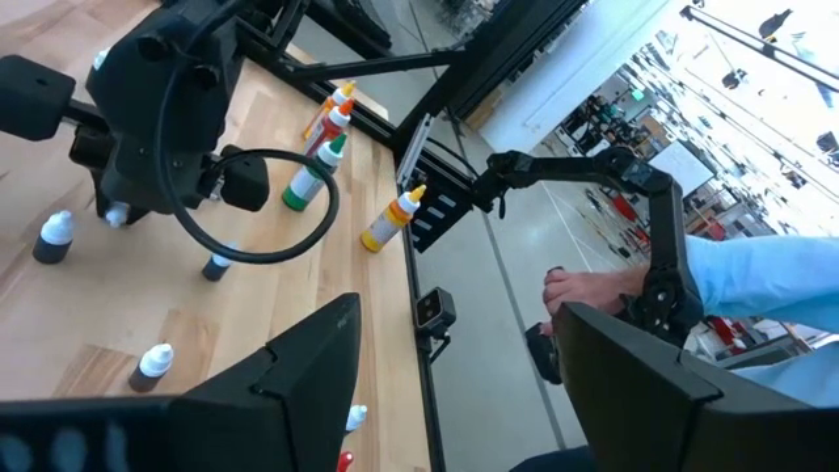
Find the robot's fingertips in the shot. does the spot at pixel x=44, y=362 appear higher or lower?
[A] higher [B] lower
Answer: [B]
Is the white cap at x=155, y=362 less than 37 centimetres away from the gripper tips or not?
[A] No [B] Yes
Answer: [B]
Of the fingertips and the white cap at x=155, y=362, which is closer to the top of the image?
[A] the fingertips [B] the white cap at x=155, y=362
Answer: [A]
